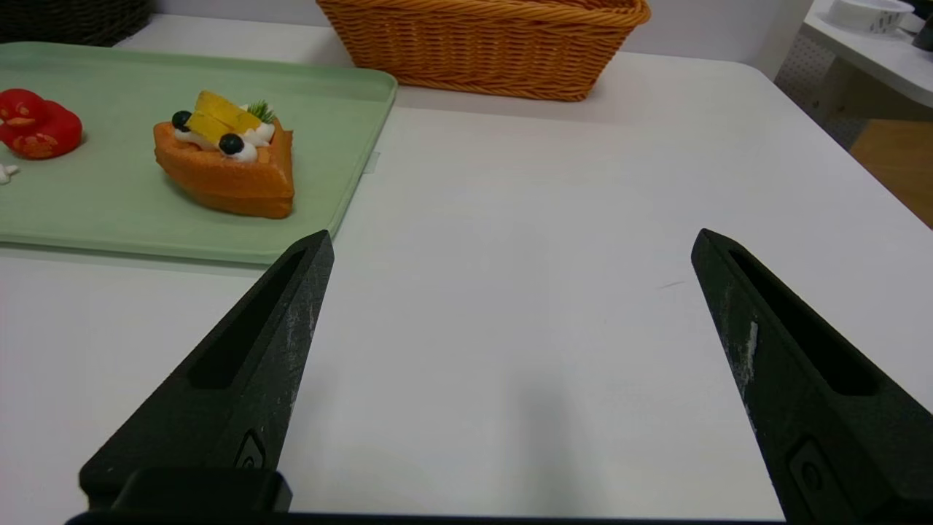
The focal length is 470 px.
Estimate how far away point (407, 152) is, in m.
0.36
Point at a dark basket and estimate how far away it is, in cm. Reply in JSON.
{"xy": [92, 22], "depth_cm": 45.7}
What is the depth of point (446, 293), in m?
0.25
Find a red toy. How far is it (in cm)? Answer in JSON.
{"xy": [40, 128], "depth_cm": 31.0}
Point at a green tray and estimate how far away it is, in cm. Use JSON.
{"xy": [92, 199], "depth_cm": 29.2}
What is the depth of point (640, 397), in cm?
21.4
